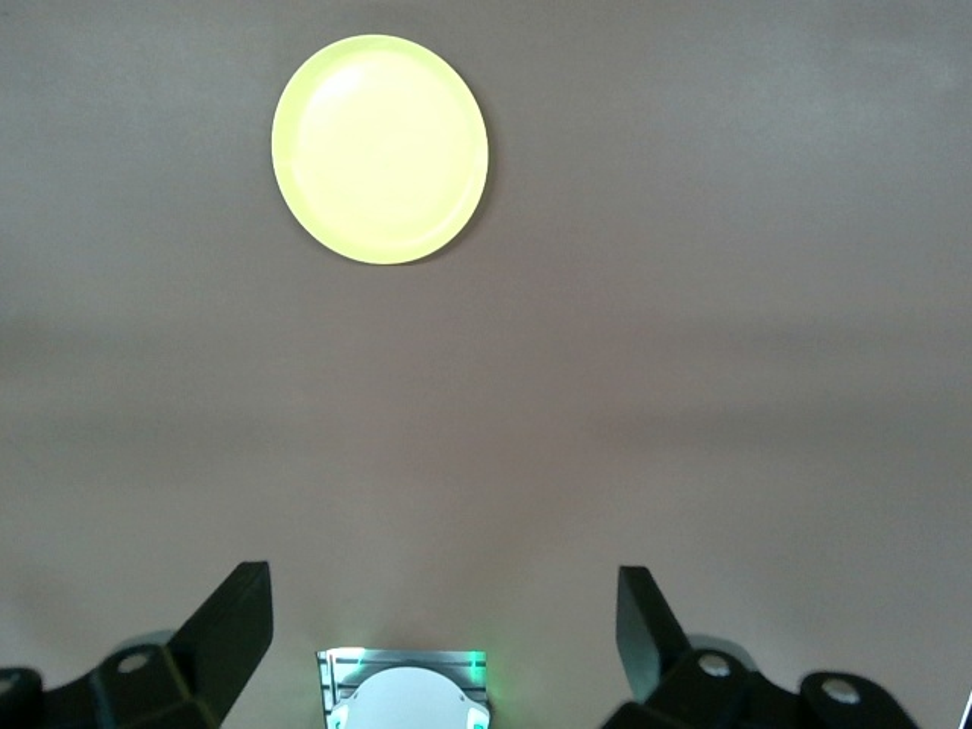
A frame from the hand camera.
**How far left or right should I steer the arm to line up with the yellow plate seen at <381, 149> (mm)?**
Left by 80 mm.

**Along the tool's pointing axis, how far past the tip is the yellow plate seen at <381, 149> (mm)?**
Approximately 375 mm.

